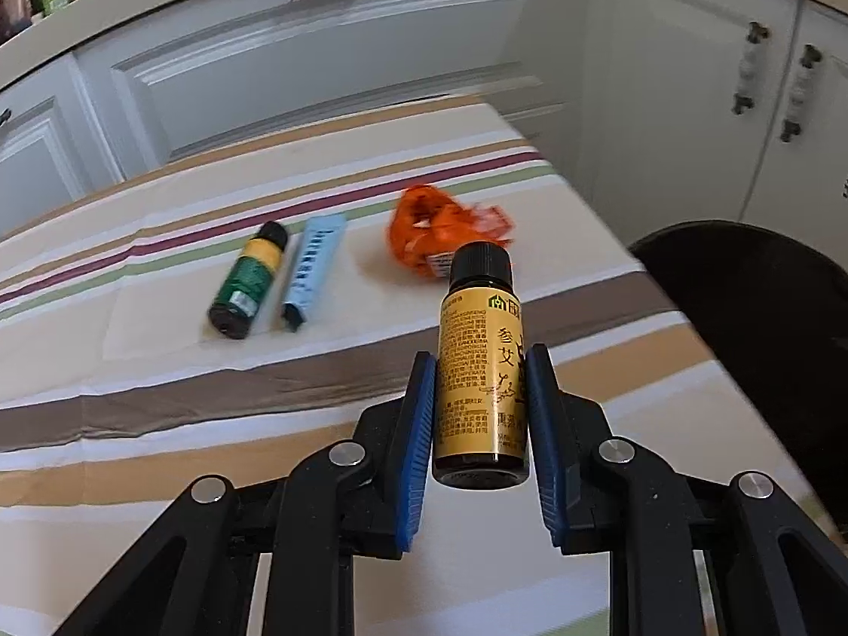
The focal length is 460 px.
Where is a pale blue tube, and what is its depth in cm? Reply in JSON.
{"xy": [313, 270], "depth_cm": 22.0}
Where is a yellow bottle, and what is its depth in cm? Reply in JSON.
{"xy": [478, 371], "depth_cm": 10.9}
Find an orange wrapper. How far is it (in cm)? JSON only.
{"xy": [433, 231], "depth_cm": 21.1}
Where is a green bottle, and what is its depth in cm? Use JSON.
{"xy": [248, 282], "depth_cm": 20.6}
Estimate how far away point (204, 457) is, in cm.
15.5
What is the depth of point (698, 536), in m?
0.061
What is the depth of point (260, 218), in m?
0.275
